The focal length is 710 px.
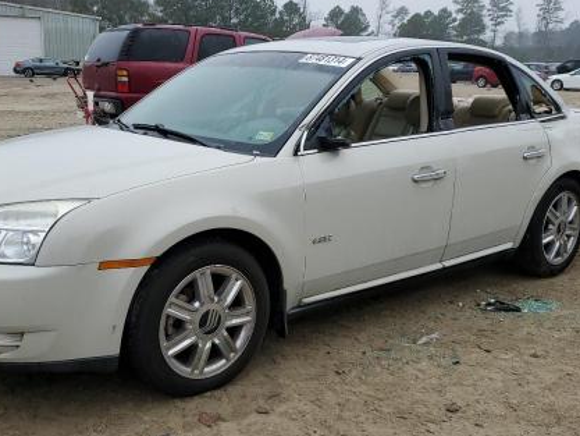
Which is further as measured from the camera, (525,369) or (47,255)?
(525,369)

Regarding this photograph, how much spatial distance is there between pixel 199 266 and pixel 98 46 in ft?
28.0

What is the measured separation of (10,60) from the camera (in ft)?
162

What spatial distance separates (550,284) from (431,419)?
7.62ft

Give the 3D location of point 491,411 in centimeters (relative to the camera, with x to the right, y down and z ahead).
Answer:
(94, 90, 334)

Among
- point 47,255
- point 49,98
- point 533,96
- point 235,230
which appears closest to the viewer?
point 47,255

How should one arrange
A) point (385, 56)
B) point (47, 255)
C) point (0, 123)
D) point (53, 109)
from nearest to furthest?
point (47, 255), point (385, 56), point (0, 123), point (53, 109)

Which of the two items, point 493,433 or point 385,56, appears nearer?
point 493,433

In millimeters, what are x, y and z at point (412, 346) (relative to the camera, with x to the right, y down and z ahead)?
(688, 723, 4042)

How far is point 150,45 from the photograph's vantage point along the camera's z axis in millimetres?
10494

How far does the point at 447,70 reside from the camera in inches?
174

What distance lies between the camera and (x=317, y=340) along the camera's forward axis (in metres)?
4.08

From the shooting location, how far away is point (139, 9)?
75462 mm

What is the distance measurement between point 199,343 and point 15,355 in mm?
822

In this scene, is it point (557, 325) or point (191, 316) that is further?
point (557, 325)

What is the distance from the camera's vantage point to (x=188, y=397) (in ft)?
10.8

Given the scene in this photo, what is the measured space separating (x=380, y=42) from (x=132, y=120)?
153 cm

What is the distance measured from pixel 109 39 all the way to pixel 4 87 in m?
25.0

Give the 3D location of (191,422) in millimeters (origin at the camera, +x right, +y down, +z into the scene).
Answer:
(-437, 905, 3109)

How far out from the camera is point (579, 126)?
5333 mm

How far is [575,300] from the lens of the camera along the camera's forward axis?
193 inches

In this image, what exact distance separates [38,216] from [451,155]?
7.97 ft

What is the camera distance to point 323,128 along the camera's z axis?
12.1 ft
